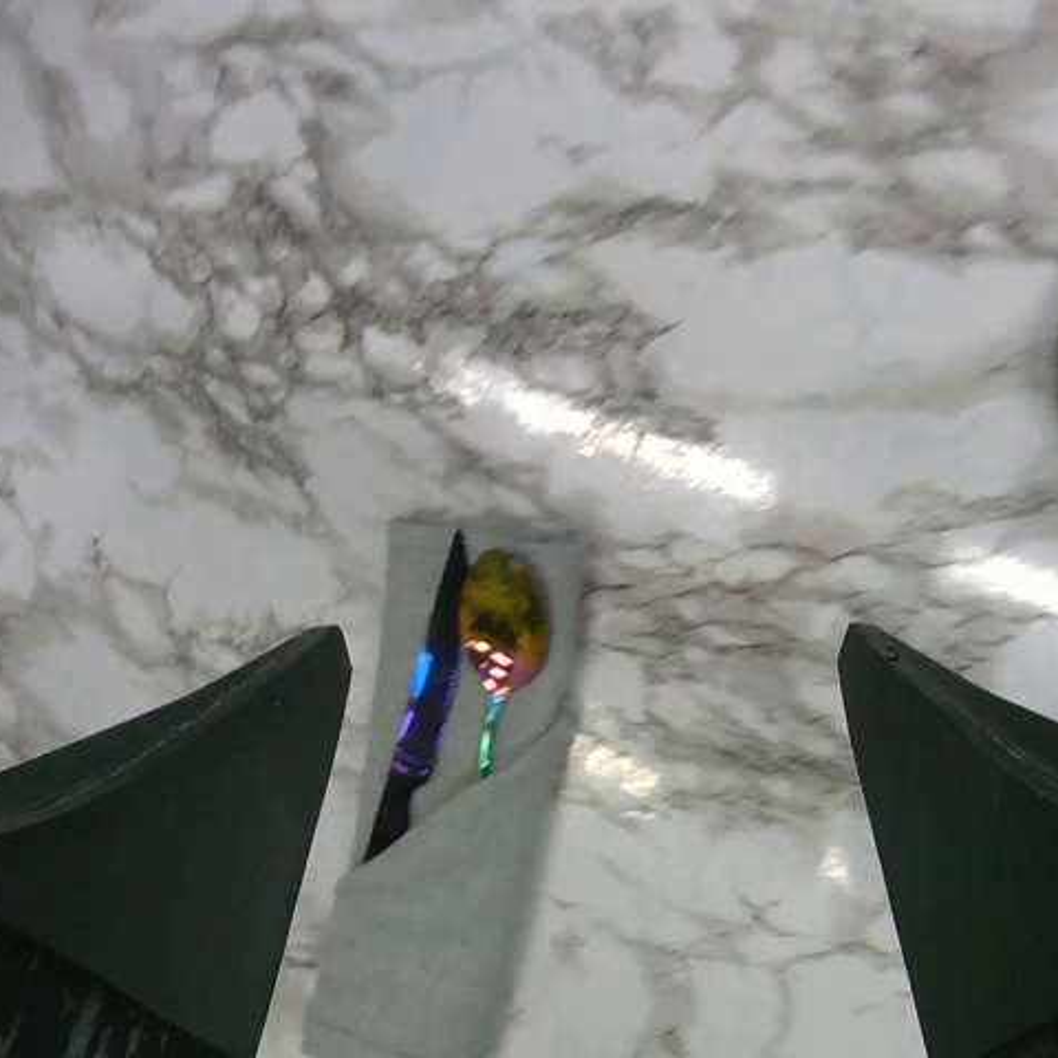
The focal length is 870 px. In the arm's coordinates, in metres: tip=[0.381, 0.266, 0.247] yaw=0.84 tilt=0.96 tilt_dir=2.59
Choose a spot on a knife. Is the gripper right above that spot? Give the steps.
Knife: at (435, 671)
Spot straight below the gripper: (746, 614)
Offset right in the image ≈ -0.137 m
Offset up in the image ≈ -0.024 m
Image right, in the arm's axes = (cos(yaw), sin(yaw)) = (cos(0.84), sin(0.84)) = (0.667, 0.745)
Image up, in the arm's axes = (-sin(yaw), cos(yaw)) = (-0.745, 0.667)
Move = offset right · image right + offset up · image up = -0.137 · (0.667, 0.745) + (-0.024) · (-0.745, 0.667) = (-0.073, -0.118) m
New position = tip + move = (0.381, 0.266) + (-0.073, -0.118) = (0.308, 0.148) m
Length of the move = √((-0.073)² + (-0.118)²) = 0.139 m
Lined up (within 0.02 m)? 0.139 ≥ 0.02, so no
